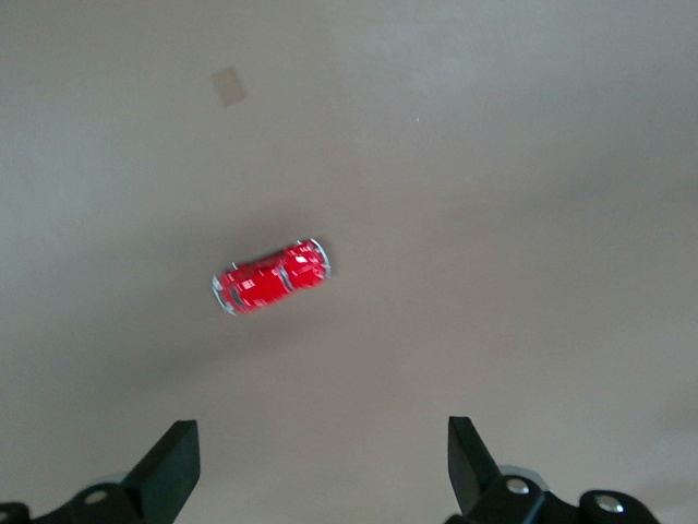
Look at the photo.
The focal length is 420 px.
Specify the displacement of the fingertips to the glossy red toy, resolved along the gripper's left-right, up-down and forward-back axes. (Unit: inches) Format: JSON Count left and up and forward as positive.
Answer:
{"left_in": 3.3, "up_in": 0.9, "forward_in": 9.8}
